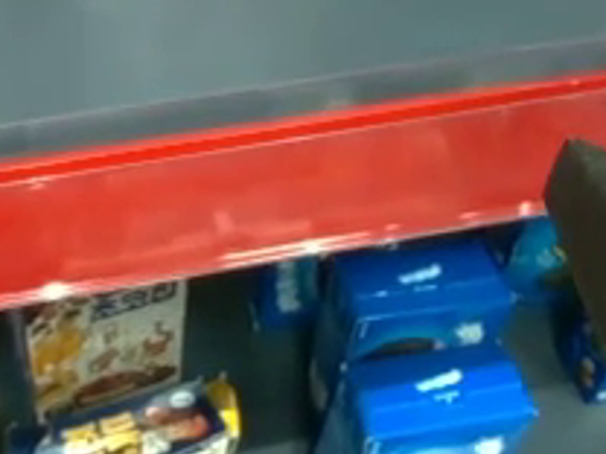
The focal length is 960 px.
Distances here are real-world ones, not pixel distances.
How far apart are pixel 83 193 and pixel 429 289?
15.19 inches

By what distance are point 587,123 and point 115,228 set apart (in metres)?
0.14

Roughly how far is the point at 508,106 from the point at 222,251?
8.6 cm

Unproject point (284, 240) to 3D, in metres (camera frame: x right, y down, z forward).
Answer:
(-0.006, 0.004, 0.264)

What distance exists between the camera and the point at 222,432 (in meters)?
0.47

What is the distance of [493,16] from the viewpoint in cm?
29.2

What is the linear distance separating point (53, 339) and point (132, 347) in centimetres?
6.1

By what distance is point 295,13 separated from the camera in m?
0.28

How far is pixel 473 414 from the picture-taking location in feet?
1.82

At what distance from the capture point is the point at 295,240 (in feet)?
0.87

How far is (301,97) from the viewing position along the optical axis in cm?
26.0

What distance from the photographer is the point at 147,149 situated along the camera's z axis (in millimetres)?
240

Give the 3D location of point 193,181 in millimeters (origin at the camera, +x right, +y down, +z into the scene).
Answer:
(-29, -12, 245)

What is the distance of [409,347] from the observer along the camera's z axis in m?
0.59

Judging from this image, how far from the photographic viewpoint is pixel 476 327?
59.6cm

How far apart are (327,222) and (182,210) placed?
42 millimetres

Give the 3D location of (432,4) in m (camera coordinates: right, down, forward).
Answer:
(0.036, -0.066, 0.293)
